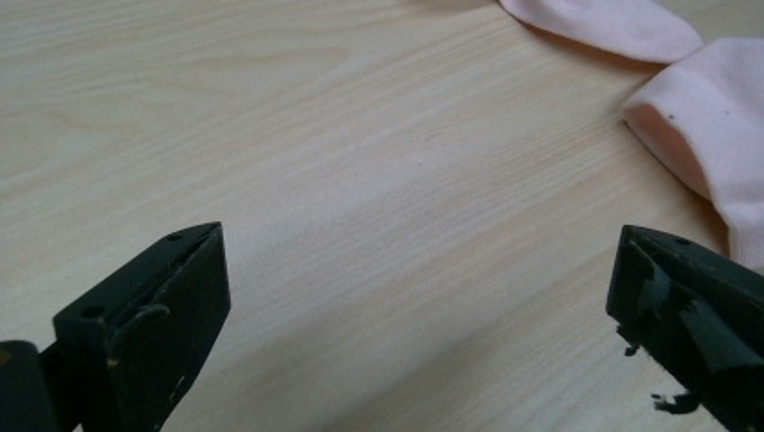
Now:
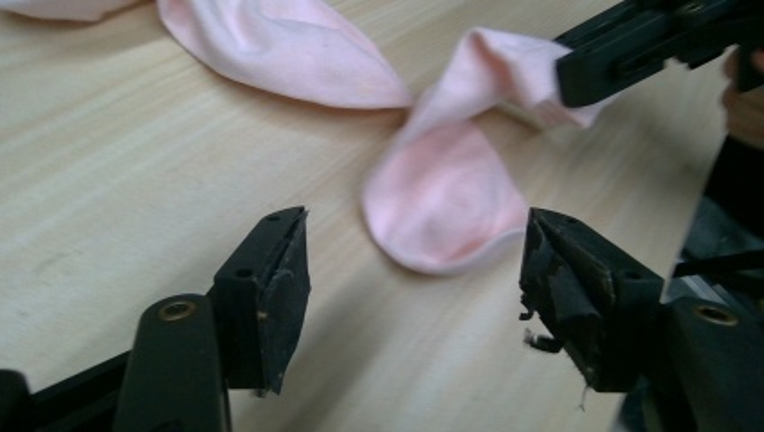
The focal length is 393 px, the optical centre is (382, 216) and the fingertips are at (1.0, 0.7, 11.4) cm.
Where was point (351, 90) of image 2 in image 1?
[657, 45]
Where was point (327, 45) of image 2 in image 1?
[639, 7]
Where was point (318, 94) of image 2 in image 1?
[626, 47]
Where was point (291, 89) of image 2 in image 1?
[603, 41]
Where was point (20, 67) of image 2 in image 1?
[403, 18]
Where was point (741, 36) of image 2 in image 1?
out of view
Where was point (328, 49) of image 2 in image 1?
[641, 10]
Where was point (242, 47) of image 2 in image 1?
[565, 6]
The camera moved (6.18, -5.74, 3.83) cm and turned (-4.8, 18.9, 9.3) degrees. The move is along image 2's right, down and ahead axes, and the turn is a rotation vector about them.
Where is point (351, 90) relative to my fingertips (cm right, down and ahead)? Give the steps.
Match in image 1: (657, 45)
Lens distortion: small
Without the rotation = (657, 45) rotated by (4.8, -18.9, -9.3) degrees = (474, 3)
Shift in x = 474 - 351 = 123 px
Pixels from centre = 474 - 382 = 92 px
Depth = (focal length * move right - pixels from centre * move ahead) / shift = (393 * 6.18 - 92 * 3.83) / 123 = (2428.74 - 352.36) / 123 = 2076.38 / 123 = 16.9 cm
Right of the camera = (x - centre x) * depth / focal length = (351 - 382) * 16.9 / 393 = -1.3 cm
Down from the camera = (y - centre y) * depth / focal length = (90 - 216) * 16.9 / 393 = -5.4 cm
Offset = (right, down, depth) - fingertips = (-1.3, -5.4, 16.9) - (1.0, 0.7, 11.4) = (-2.3, -6.1, 5.5) cm
Between the fingers? no
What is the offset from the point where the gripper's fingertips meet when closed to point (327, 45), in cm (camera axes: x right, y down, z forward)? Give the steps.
Match in image 1: (639, 7)
Lens distortion: small
Without the rotation = (639, 7) rotated by (4.8, -18.9, -9.3) degrees = (456, -33)
Shift in x = 456 - 327 = 129 px
Pixels from centre = 456 - 382 = 74 px
Depth = (focal length * move right - pixels from centre * move ahead) / shift = (393 * 6.18 - 74 * 3.83) / 129 = (2428.74 - 283.42) / 129 = 2145.32 / 129 = 16.6 cm
Right of the camera = (x - centre x) * depth / focal length = (327 - 382) * 16.6 / 393 = -2.3 cm
Down from the camera = (y - centre y) * depth / focal length = (45 - 216) * 16.6 / 393 = -7.2 cm
Offset = (right, down, depth) - fingertips = (-2.3, -7.2, 16.6) - (1.0, 0.7, 11.4) = (-3.3, -7.9, 5.2) cm
Between the fingers? no
